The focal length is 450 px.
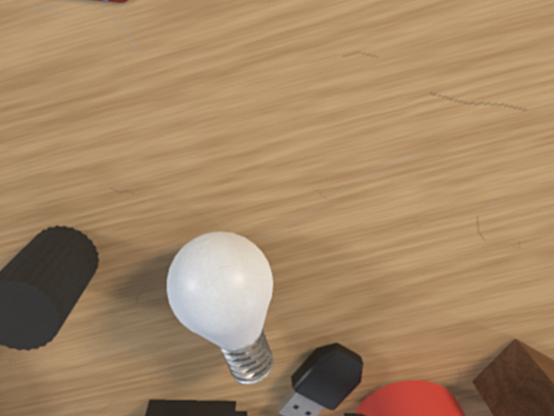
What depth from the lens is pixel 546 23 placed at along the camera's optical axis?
0.119 metres

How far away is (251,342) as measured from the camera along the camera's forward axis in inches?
4.97

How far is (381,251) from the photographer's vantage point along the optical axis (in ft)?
0.464

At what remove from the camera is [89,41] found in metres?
0.114

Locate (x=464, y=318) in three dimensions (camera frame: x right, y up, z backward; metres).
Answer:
(0.063, -0.037, -0.153)

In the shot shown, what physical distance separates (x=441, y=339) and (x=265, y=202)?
0.258 feet

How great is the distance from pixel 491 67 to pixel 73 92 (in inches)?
4.38

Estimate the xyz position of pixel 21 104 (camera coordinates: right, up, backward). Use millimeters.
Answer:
(-69, 28, -119)

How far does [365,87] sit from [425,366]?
100 millimetres

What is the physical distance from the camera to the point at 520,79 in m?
0.124

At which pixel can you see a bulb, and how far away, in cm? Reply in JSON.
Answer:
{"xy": [225, 299], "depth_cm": 11.2}

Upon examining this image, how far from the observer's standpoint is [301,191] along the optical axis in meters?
0.133

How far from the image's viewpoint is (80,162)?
0.412 feet

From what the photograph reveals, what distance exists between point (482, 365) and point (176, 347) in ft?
0.351

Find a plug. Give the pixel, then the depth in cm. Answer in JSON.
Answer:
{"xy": [322, 382], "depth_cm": 15.0}

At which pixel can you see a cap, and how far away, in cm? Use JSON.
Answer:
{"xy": [37, 289], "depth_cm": 10.5}

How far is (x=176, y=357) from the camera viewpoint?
15.3cm
